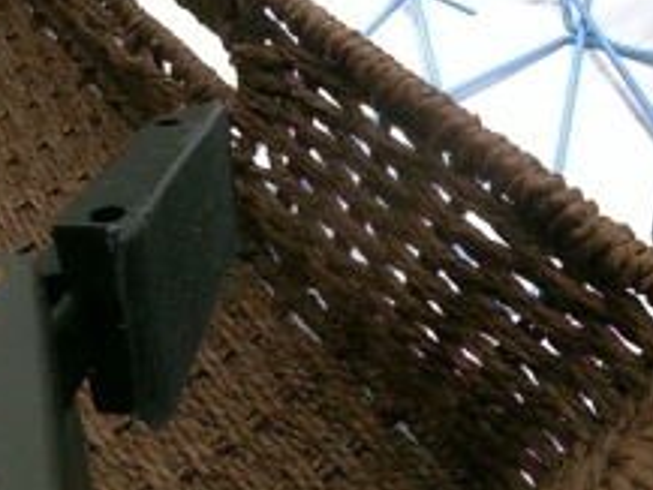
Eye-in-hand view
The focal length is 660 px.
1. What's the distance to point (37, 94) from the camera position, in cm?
around 29.7 cm
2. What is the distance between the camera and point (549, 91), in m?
around 0.325 m
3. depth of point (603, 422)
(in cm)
around 13.2 cm
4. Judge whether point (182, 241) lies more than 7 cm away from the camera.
yes
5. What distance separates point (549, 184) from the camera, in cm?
around 12.0 cm
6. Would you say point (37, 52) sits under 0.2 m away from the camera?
no
